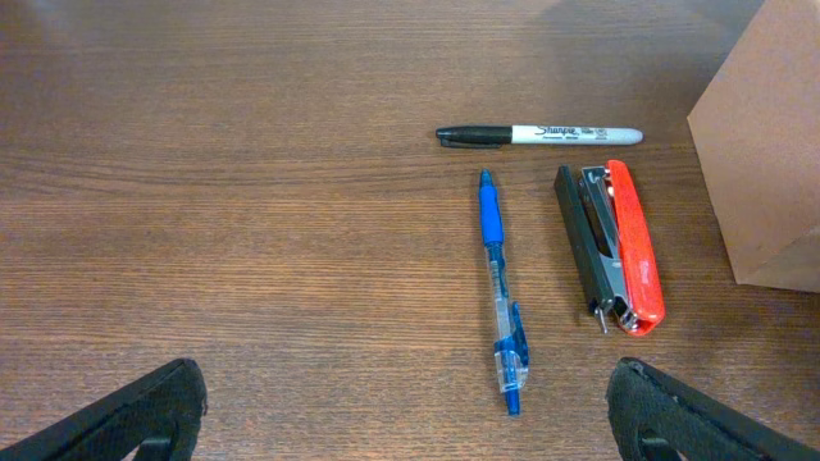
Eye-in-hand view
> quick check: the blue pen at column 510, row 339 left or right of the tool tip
right
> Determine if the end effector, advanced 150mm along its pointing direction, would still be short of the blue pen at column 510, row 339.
no
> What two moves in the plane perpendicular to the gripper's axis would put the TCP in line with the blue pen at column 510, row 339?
49mm to the right and 63mm down
